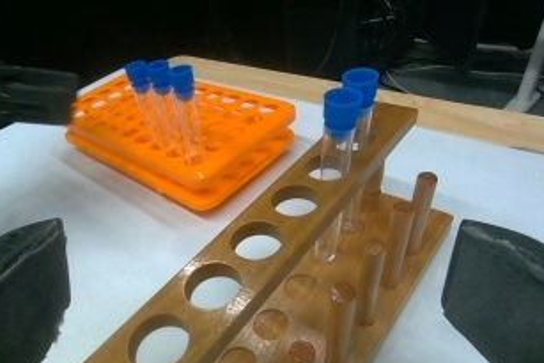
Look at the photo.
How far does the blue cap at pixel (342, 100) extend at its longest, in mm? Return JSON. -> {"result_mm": 20}
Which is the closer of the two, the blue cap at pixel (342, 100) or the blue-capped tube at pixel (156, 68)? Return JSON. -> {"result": "blue cap"}
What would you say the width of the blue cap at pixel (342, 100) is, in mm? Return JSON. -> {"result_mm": 14}
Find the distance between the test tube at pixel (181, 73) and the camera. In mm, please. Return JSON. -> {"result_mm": 244}
